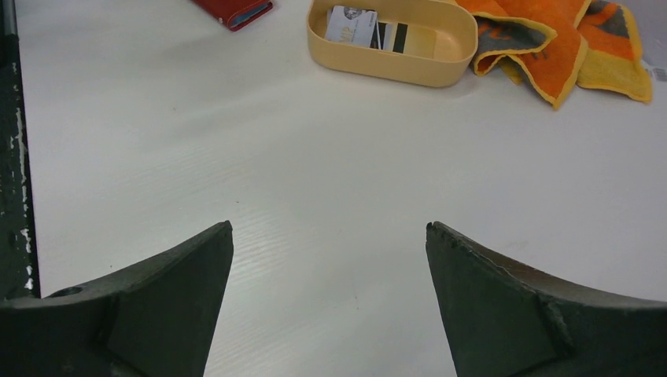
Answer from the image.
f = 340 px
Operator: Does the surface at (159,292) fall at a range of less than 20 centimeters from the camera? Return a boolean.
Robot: true
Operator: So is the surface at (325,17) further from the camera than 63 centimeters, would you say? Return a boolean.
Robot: false
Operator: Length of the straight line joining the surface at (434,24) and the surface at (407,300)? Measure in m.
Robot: That's roughly 0.333 meters.
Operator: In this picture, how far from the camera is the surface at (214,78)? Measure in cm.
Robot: It's roughly 38.3 centimeters from the lens.
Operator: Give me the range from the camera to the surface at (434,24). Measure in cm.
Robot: 41.9 centimeters or so.
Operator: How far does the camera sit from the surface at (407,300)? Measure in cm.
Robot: Close to 28.6 centimeters.
